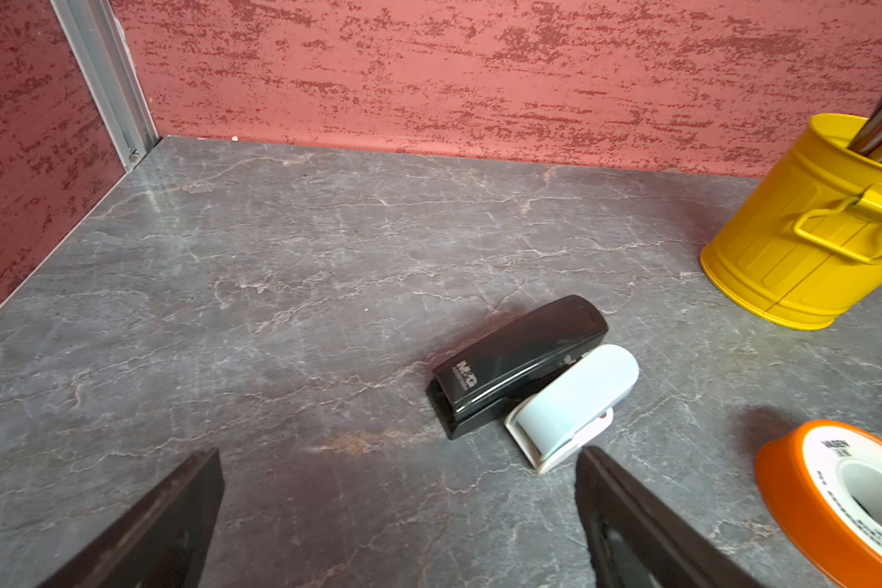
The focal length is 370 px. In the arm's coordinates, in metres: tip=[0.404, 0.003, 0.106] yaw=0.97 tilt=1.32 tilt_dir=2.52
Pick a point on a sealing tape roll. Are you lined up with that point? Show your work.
Sealing tape roll: pixel (813, 498)
Where the gripper would land if it went straight down: (378, 562)
Error right in the picture ≈ 0.201 m
Error up in the picture ≈ 0.021 m
Picture right, in the arm's axes = (cos(yaw), sin(yaw)) = (cos(0.97), sin(0.97)) = (0.565, 0.825)
Picture up, in the arm's axes = (-sin(yaw), cos(yaw)) = (-0.825, 0.565)
Move = error right · picture right + error up · picture up = 0.201 · (0.565, 0.825) + 0.021 · (-0.825, 0.565) = (0.096, 0.178) m
Goal = tip + move = (0.404, 0.003) + (0.096, 0.178) = (0.500, 0.181) m
Distance to move = √(0.096² + 0.178²) = 0.202 m
Lined up (within 0.02 m)? 0.202 ≥ 0.02, so no
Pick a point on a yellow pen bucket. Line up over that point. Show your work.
Yellow pen bucket: pixel (820, 236)
Where the gripper would land if it went straight down: (378, 562)
Error right in the picture ≈ 0.274 m
Error up in the picture ≈ 0.147 m
Picture right, in the arm's axes = (cos(yaw), sin(yaw)) = (cos(0.97), sin(0.97)) = (0.565, 0.825)
Picture up, in the arm's axes = (-sin(yaw), cos(yaw)) = (-0.825, 0.565)
Move = error right · picture right + error up · picture up = 0.274 · (0.565, 0.825) + 0.147 · (-0.825, 0.565) = (0.034, 0.309) m
Goal = tip + move = (0.404, 0.003) + (0.034, 0.309) = (0.438, 0.312) m
Distance to move = √(0.034² + 0.309²) = 0.311 m
Lined up before moving (within 0.02 m)? 0.311 ≥ 0.02, so no
